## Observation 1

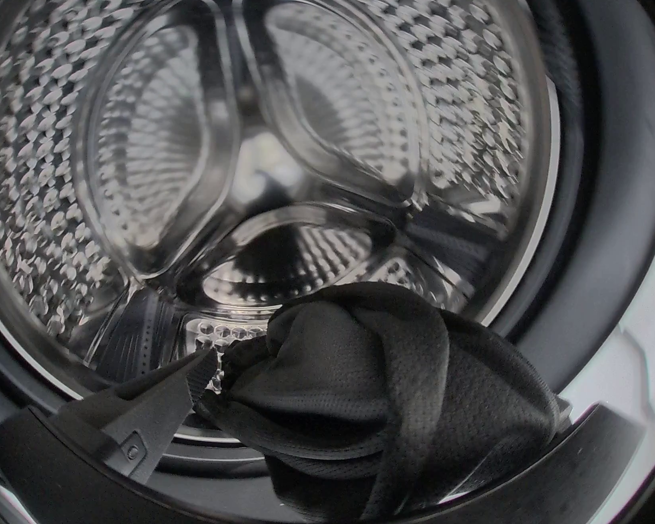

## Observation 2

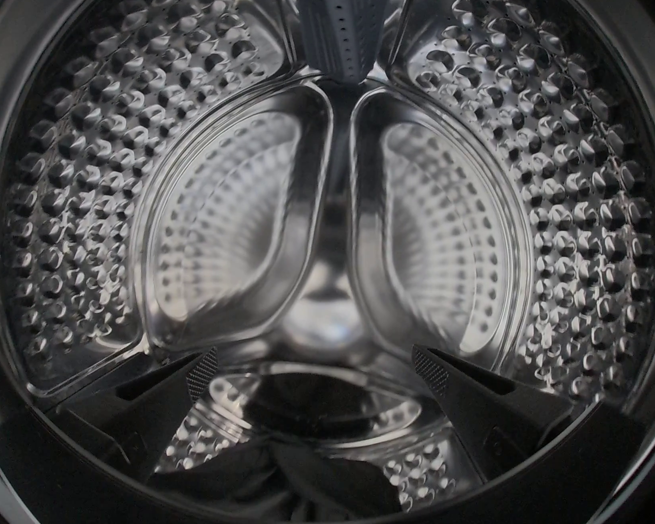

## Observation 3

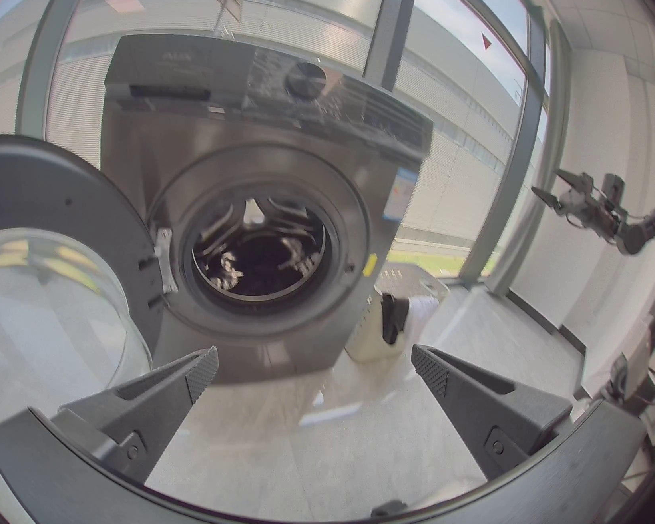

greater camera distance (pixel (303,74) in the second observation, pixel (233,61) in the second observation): Pixel (303,74) in the second observation.
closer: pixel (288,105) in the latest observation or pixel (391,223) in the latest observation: Pixel (288,105) in the latest observation.
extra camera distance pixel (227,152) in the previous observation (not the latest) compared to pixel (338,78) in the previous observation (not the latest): 0.046 m.
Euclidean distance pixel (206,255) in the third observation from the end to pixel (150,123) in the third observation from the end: 0.160 m.
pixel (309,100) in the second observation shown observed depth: 0.158 m.
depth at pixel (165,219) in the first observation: 0.193 m.
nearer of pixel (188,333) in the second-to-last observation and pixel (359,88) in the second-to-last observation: Pixel (359,88) in the second-to-last observation.
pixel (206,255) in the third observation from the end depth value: 0.221 m.
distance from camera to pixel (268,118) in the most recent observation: 0.248 m.
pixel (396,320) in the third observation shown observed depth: 0.643 m.
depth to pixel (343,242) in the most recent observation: 0.432 m.
